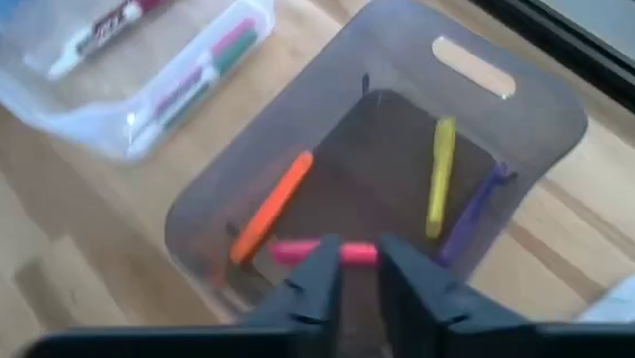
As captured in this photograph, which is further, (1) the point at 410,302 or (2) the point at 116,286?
(2) the point at 116,286

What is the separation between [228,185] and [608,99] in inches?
11.29

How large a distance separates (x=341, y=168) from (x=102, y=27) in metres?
0.234

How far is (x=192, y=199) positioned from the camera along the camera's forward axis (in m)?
0.182

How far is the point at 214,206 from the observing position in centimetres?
19.8

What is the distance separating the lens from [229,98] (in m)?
0.292

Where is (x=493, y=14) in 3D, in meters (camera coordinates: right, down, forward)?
(0.147, -0.138, 0.300)

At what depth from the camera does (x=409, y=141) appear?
267 millimetres

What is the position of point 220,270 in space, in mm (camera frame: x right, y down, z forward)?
(-65, 62, 246)

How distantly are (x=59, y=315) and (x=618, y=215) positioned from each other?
383 millimetres

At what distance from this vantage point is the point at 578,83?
277 mm

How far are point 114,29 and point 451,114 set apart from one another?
0.925 feet

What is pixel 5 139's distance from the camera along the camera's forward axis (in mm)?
292

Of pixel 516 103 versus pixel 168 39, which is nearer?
pixel 516 103

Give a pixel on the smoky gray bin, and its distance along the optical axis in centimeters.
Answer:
(523, 106), 21.0 centimeters

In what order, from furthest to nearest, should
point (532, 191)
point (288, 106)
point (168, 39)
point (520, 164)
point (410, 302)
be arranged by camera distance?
point (168, 39), point (532, 191), point (520, 164), point (288, 106), point (410, 302)

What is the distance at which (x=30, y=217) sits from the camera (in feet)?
0.880

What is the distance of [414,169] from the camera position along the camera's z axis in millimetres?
260
